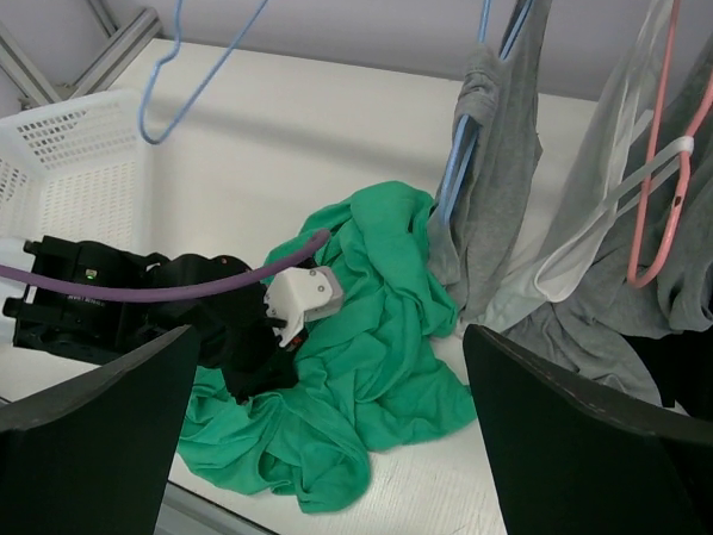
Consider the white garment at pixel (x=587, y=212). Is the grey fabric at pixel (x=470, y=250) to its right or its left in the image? left
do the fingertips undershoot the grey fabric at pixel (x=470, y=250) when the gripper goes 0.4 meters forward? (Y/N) N.
